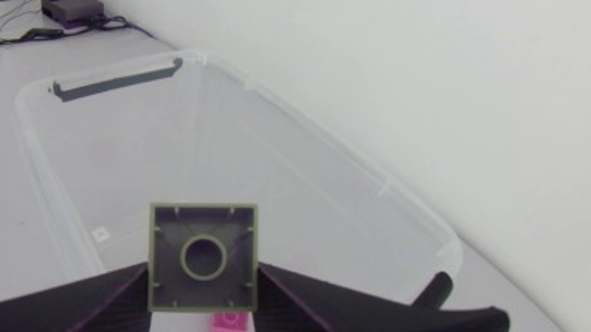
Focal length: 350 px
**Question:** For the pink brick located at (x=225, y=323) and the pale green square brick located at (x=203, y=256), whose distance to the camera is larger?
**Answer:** The pink brick is the farther one.

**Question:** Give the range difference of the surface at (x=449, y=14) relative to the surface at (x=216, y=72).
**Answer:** Around 8.7 cm, I think.

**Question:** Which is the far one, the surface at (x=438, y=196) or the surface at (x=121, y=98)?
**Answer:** Probably the surface at (x=438, y=196).

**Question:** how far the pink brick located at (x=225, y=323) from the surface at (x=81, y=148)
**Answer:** Straight line: 20.0 cm.

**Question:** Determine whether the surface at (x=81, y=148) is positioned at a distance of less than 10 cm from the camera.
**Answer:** no

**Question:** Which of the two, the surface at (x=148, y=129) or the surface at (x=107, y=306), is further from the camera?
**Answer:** The surface at (x=148, y=129), I'd say.

